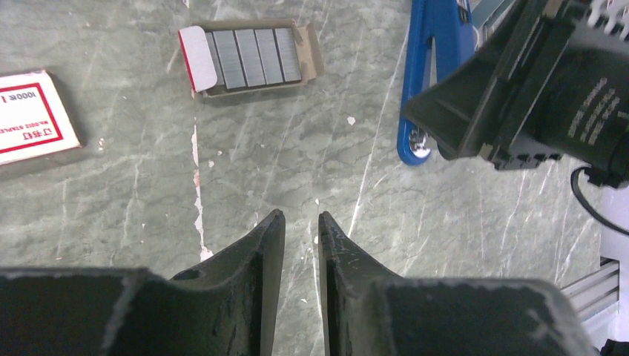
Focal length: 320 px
> How far apart are the fingertips and the little red-and-white box located at [38, 133]? Report lengths in cm.
Distance is 12.7 cm.
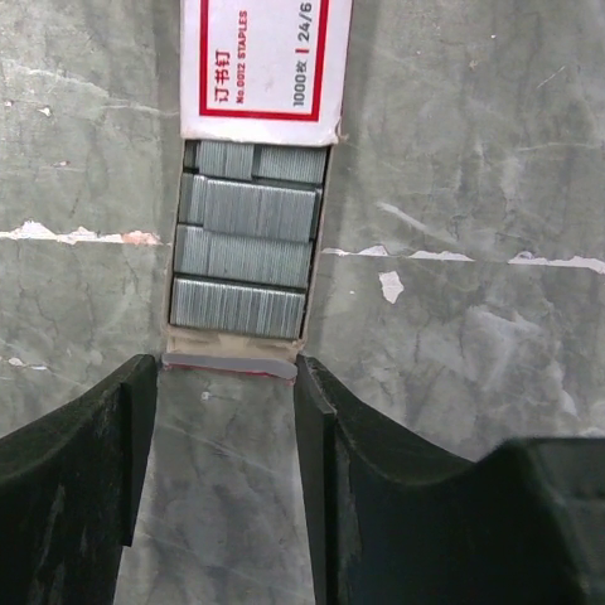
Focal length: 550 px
> How far apart are the fingertips and the little red-and-white box located at [264, 47]? Report lengths in cm.
Distance is 8.0 cm.
